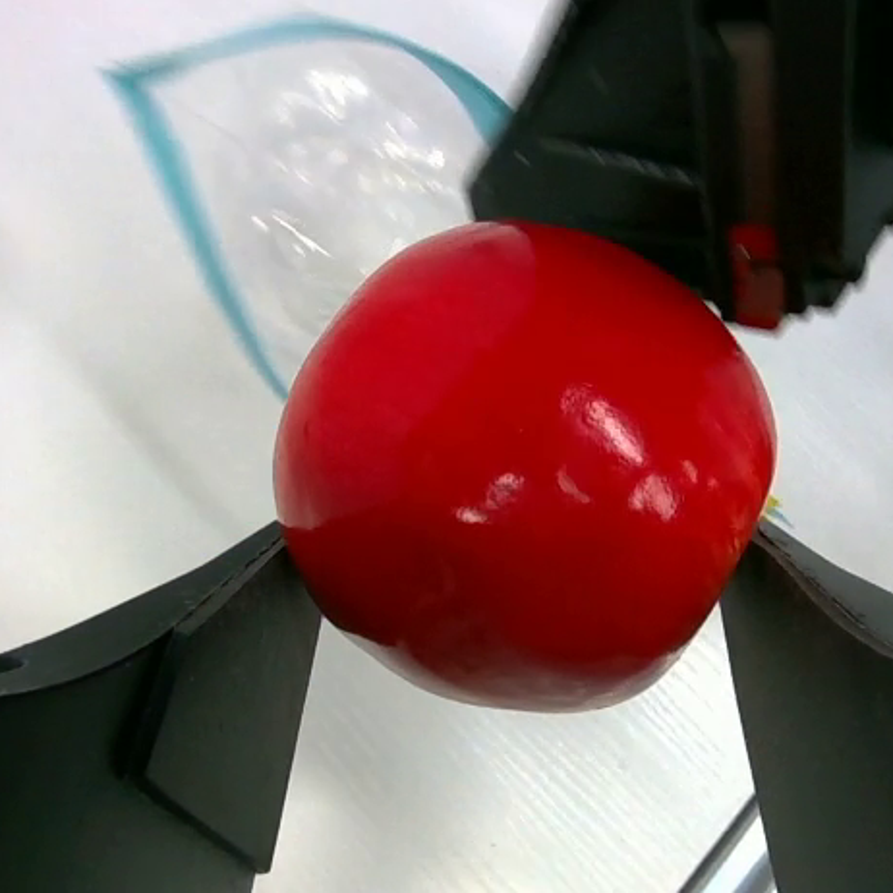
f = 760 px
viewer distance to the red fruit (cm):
9.6
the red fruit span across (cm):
6.9
